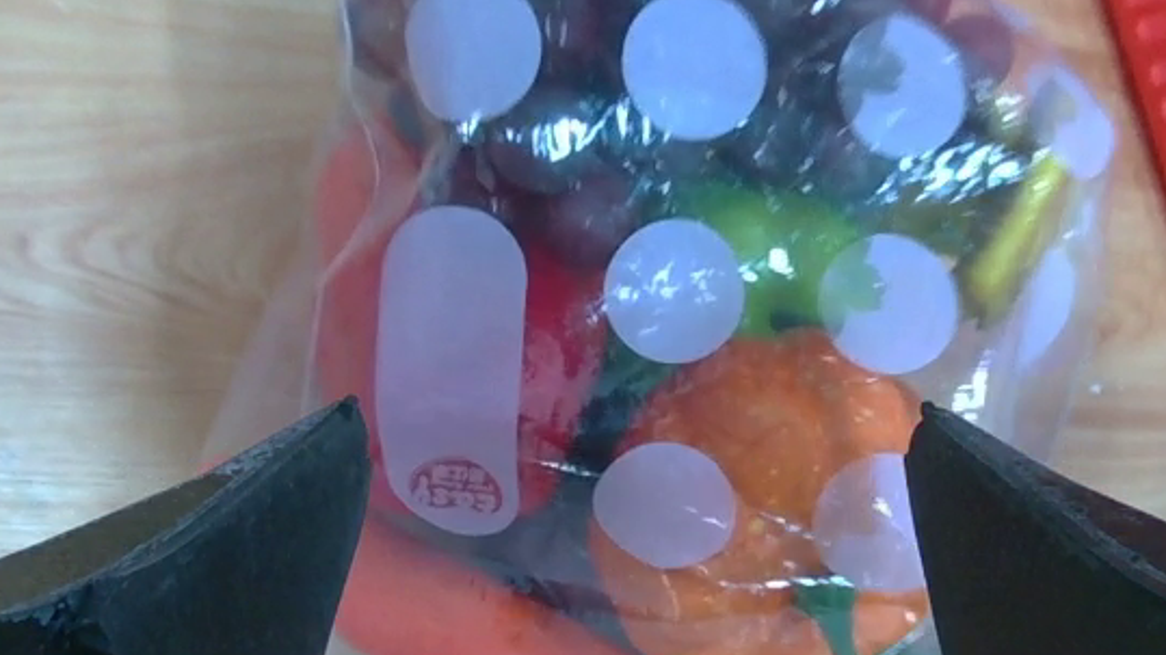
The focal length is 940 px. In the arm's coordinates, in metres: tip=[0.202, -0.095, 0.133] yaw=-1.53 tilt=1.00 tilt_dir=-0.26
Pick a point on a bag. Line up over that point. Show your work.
Bag: at (714, 156)
Going straight down, the gripper lands at: (602, 418)
Gap right in the picture ≈ 0.018 m
Gap up in the picture ≈ 0.046 m
Picture right, in the arm's axes = (cos(yaw), sin(yaw)) = (cos(-1.53), sin(-1.53)) = (0.041, -0.999)
Picture up, in the arm's axes = (-sin(yaw), cos(yaw)) = (0.999, 0.041)
Move = gap right × picture right + gap up × picture up = 0.018 × (0.041, -0.999) + 0.046 × (0.999, 0.041) = (0.047, -0.016) m
Target = tip + move = (0.202, -0.095) + (0.047, -0.016) = (0.249, -0.111) m
Distance to move = √(0.047² + (-0.016)²) = 0.050 m
Lined up before the move (within 0.02 m)? 0.050 ≥ 0.02, so no
